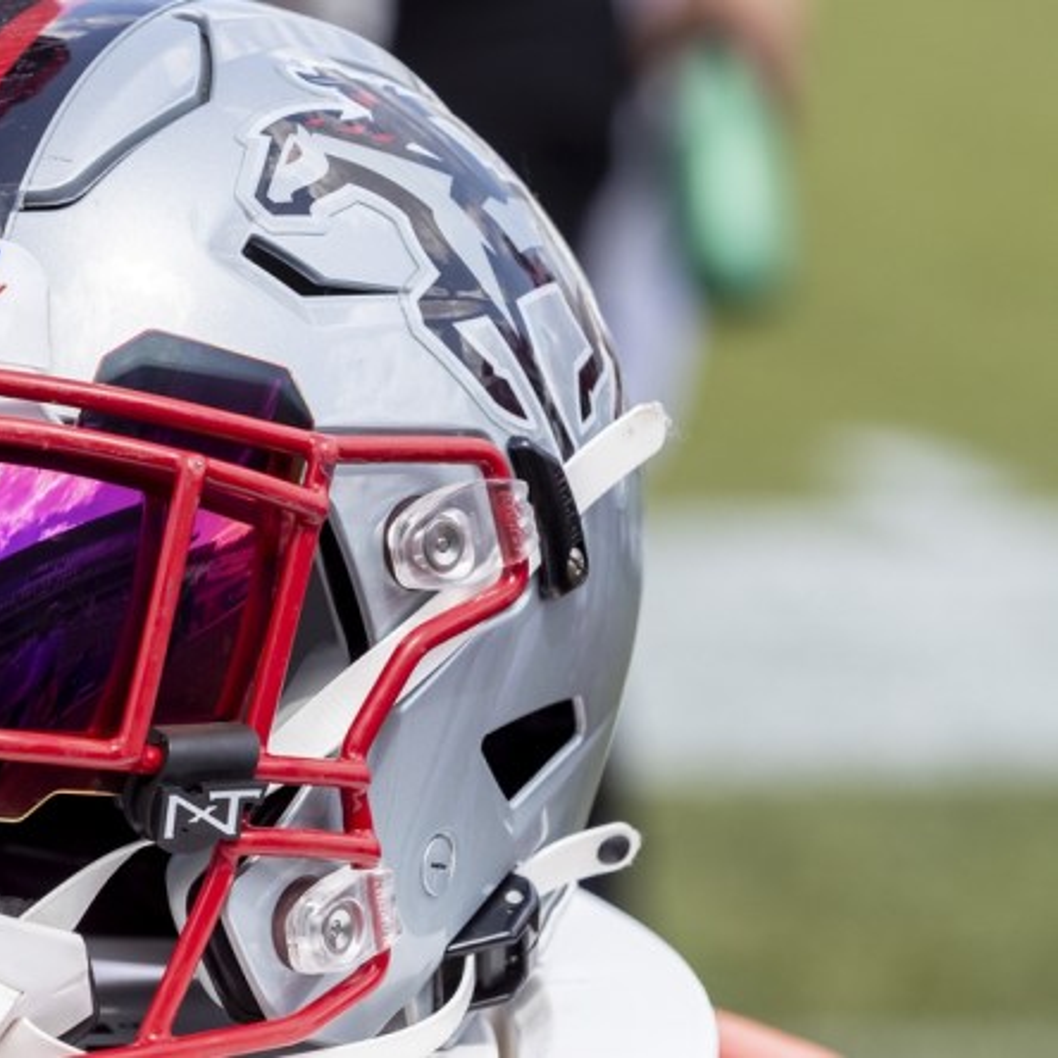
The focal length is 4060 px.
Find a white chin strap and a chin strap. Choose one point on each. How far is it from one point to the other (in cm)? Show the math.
White chin strap: at (365, 670), depth ≈ 114.5 cm
Chin strap: at (582, 856), depth ≈ 122.8 cm
Offset across the image ≈ 9.2 cm
Depth offset = 122.8 - 114.5 = 8.3 cm
Total distance = √(offset across the image² + depth offset²) = √(9.2² + 8.3²) = 12.4 cm
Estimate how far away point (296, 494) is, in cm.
111.2
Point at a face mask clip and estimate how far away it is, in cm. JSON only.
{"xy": [196, 787], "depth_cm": 110.4}
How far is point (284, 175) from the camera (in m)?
1.172
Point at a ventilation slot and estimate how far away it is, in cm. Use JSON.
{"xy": [299, 275], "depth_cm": 115.6}
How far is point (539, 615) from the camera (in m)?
1.195
